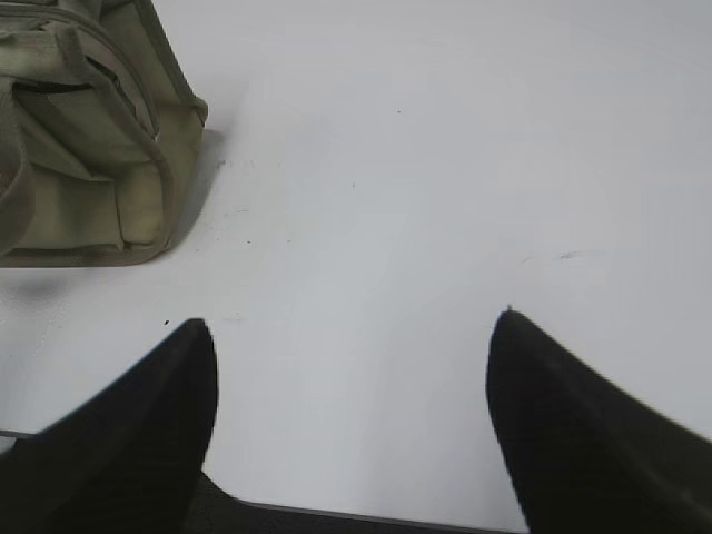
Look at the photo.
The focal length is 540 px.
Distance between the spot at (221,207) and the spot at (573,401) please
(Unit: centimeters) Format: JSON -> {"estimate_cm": 38.4}
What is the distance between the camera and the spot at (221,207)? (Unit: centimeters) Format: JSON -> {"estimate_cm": 43.6}
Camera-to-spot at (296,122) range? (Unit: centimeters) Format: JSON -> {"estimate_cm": 48.5}
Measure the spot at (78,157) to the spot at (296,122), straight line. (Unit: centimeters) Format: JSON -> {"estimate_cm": 18.6}
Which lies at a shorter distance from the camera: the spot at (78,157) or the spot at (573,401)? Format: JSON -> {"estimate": "spot at (573,401)"}
